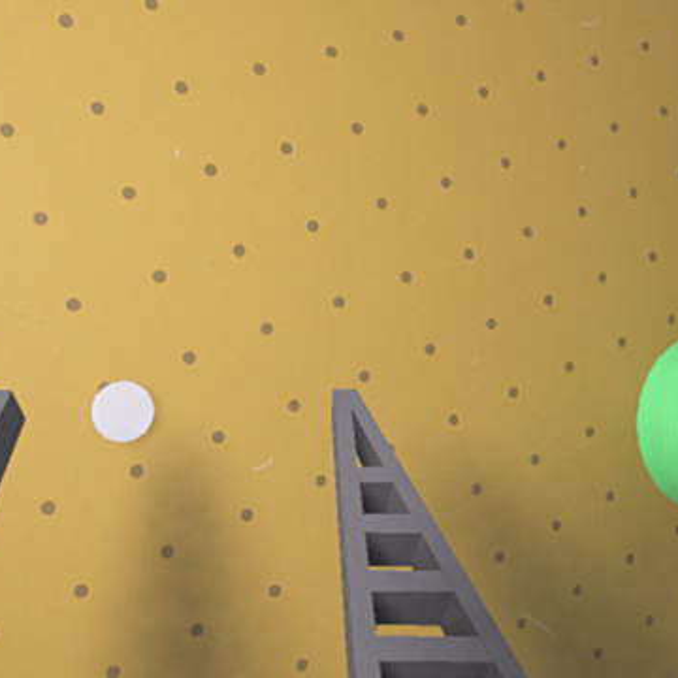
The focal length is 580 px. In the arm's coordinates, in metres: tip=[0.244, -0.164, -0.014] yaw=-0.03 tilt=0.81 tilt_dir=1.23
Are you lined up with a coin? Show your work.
Coin: pixel (123, 411)
Going straight down, the gripper lands at: (150, 384)
Offset right in the picture ≈ -0.009 m
Offset up in the picture ≈ -0.007 m
Picture right, in the arm's axes = (cos(yaw), sin(yaw)) = (cos(-0.03), sin(-0.03)) = (1.000, -0.030)
Picture up, in the arm's axes = (-sin(yaw), cos(yaw)) = (0.030, 1.000)
Move = offset right × picture right + offset up × picture up = -0.009 × (1.000, -0.030) + (-0.007) × (0.030, 1.000) = (-0.009, -0.007) m
New position = tip + move = (0.244, -0.164) + (-0.009, -0.007) = (0.235, -0.171) m
Length of the move = √((-0.009)² + (-0.007)²) = 0.011 m
Lined up (within 0.02 m)? 0.011 < 0.02, so yes
